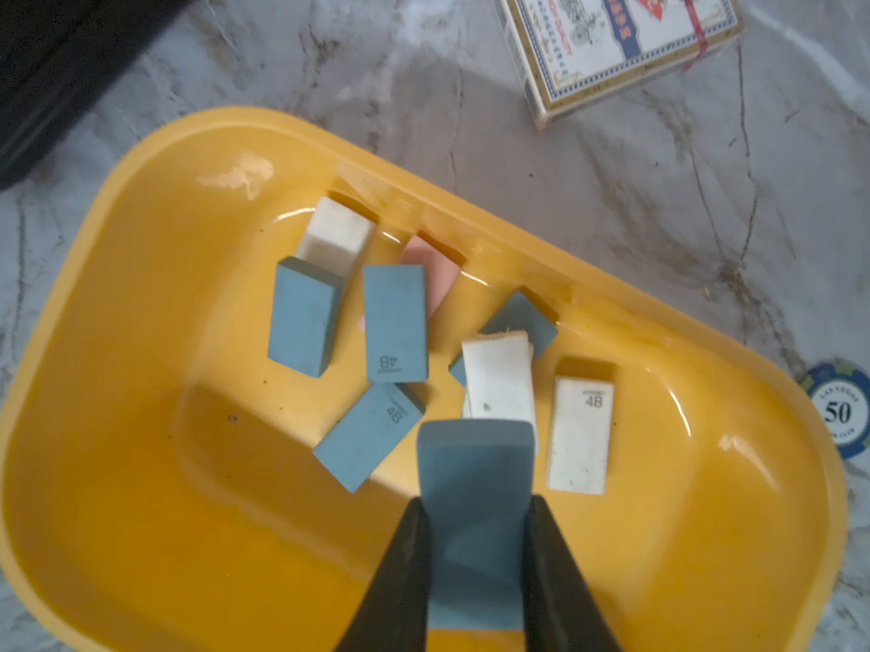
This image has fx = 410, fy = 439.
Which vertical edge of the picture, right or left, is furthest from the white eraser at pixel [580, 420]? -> left
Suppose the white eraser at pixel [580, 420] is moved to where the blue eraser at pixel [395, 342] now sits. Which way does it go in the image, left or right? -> left
